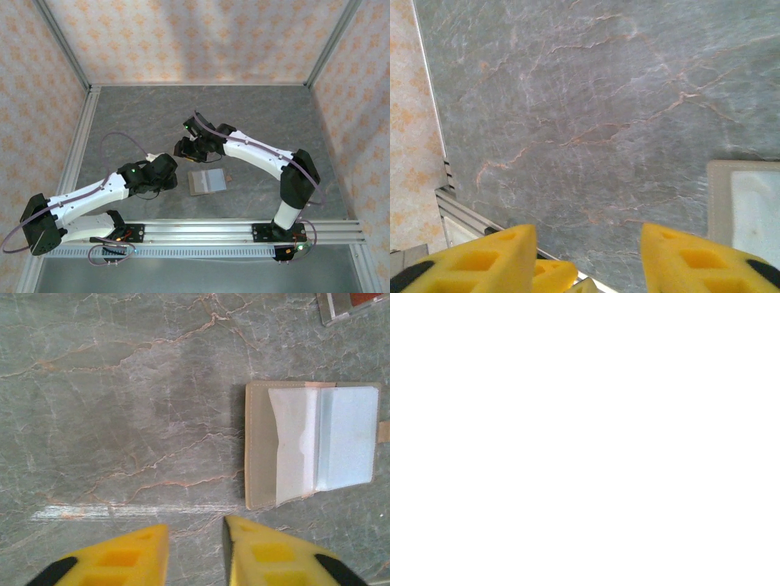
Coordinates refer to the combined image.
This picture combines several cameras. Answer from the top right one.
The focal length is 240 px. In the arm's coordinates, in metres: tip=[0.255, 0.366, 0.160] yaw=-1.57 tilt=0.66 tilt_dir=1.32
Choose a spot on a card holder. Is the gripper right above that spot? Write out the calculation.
Card holder: at (717, 202)
Where the gripper would land: (687, 146)
Error right in the image ~ 0.030 m
Error up in the image ~ -0.040 m
Image right, in the arm's axes = (cos(yaw), sin(yaw)) = (cos(-1.57), sin(-1.57)) = (0.001, -1.000)
Image up, in the arm's axes = (-sin(yaw), cos(yaw)) = (1.000, 0.001)
Move = error right * image right + error up * image up = 0.030 * (0.001, -1.000) + (-0.040) * (1.000, 0.001) = (-0.040, -0.030) m
Goal = tip + move = (0.255, 0.366) + (-0.040, -0.030) = (0.215, 0.336) m
Length of the move = sqrt((-0.040)**2 + (-0.030)**2) = 0.050 m
Lined up (within 0.02 m)? 0.050 >= 0.02, so no
